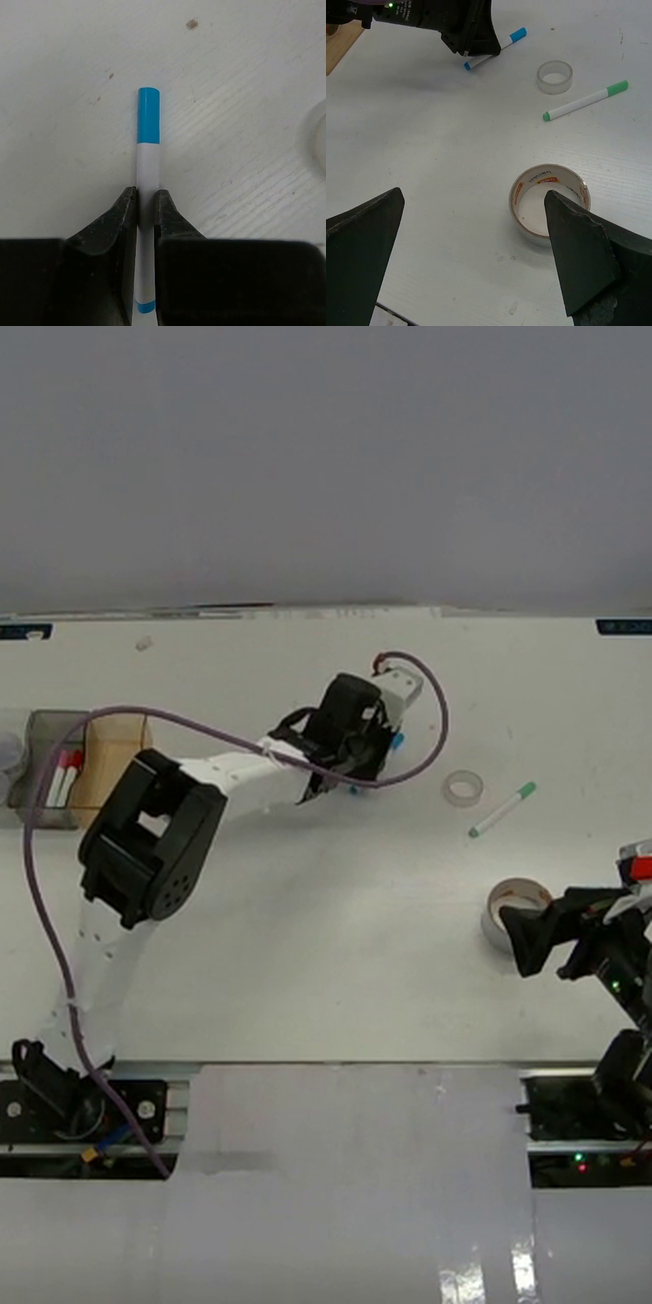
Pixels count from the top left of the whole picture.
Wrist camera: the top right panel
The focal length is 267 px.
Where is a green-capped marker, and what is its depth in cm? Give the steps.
Pixel: (586, 101)
Edges: (543, 118), (627, 84)
Span in pixels = √((627 - 543)² + (118 - 84)²) = 91 px
Real span ≈ 12.3 cm
Depth = focal length × real span / span in pixels = 267 × 12.3 / 91 = 36.1 cm
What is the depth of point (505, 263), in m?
0.304
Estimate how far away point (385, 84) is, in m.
0.487
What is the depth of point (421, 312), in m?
0.302
